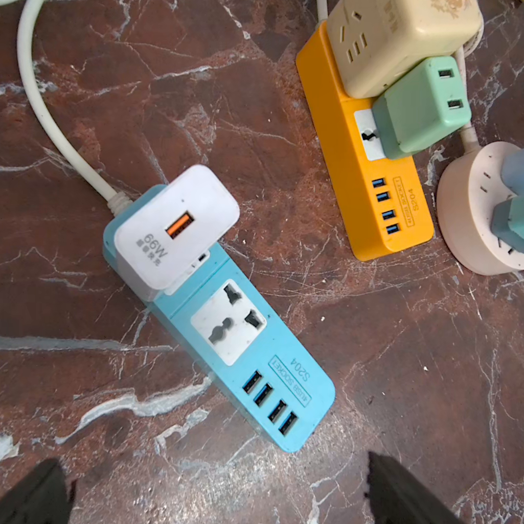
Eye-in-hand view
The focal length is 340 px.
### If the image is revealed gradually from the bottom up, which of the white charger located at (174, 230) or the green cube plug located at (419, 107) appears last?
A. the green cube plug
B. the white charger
A

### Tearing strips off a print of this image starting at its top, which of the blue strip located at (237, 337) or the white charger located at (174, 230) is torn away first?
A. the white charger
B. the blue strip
A

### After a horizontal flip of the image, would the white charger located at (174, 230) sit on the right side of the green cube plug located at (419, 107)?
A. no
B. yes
B

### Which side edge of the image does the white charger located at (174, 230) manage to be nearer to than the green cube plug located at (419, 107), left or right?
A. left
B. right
A

